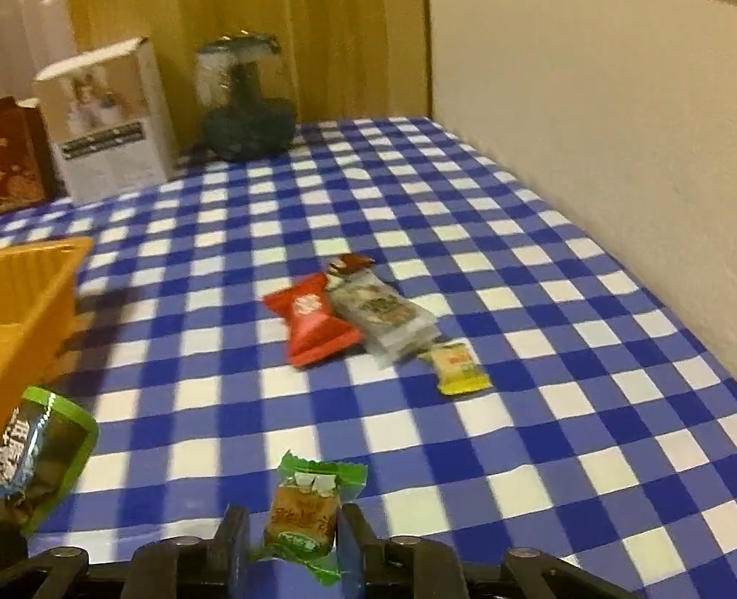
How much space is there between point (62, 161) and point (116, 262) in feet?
0.751

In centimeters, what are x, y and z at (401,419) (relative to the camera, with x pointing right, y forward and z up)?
(1.9, 30.3, -6.7)

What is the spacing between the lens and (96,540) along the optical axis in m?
0.231

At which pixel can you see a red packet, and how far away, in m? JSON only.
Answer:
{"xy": [313, 316], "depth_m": 0.346}

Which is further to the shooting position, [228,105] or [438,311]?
[228,105]

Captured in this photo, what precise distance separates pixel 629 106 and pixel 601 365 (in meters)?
0.223

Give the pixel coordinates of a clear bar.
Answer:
[385,313]

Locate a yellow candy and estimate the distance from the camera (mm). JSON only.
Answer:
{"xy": [458, 367], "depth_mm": 322}

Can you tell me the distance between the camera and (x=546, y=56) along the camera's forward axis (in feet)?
1.631

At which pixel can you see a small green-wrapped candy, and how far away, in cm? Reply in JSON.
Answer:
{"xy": [305, 513], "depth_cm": 13.6}

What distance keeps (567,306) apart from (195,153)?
0.570 m

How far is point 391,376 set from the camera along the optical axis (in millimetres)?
335

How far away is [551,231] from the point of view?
49.4cm

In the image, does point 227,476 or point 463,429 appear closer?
point 227,476

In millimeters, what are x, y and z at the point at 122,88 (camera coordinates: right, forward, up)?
(-280, 571, 264)

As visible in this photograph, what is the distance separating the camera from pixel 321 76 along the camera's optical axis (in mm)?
770

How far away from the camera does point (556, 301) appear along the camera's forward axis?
15.81 inches

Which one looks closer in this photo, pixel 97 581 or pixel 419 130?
pixel 97 581

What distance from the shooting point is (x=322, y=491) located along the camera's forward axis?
14.3 centimetres

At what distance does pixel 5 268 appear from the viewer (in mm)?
393

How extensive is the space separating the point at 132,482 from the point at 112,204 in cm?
45.3
